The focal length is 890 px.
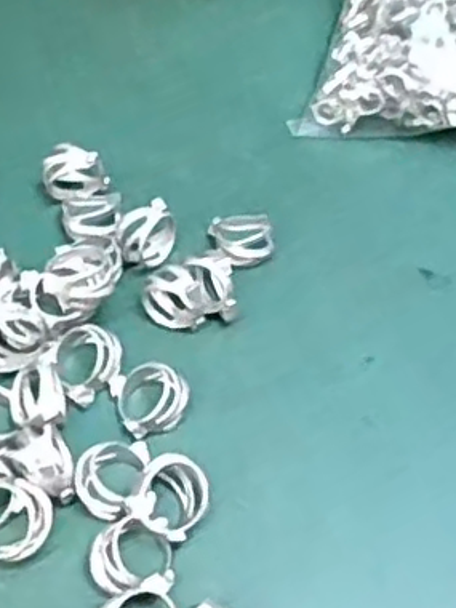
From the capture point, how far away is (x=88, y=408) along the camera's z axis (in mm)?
301

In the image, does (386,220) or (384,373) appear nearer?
(384,373)

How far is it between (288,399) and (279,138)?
0.118m

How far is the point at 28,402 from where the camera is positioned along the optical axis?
300 millimetres

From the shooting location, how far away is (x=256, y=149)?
36.5cm

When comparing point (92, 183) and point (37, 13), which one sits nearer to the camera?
point (92, 183)

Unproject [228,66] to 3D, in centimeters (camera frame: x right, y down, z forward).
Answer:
(0.0, -10.5, 39.0)

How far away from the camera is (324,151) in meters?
0.365

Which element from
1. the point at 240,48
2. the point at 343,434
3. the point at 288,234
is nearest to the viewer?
the point at 343,434

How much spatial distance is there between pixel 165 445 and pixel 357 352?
0.075 m

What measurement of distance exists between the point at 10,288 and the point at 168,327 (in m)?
0.056

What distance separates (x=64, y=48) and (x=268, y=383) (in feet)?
0.593

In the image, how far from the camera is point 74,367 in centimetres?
31.3

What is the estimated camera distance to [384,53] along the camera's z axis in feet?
1.175

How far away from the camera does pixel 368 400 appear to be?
310 millimetres

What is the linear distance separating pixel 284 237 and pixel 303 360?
52 mm

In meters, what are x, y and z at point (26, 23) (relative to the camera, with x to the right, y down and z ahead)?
(-0.091, -0.126, 0.397)

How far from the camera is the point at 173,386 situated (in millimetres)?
298

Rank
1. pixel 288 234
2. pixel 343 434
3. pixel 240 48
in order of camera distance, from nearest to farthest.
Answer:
pixel 343 434 < pixel 288 234 < pixel 240 48

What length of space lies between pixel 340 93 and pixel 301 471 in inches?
6.23

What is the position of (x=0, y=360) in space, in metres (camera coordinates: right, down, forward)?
(-0.077, 0.019, 0.306)

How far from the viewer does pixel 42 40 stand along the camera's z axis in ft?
1.286

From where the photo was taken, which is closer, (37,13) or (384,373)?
(384,373)
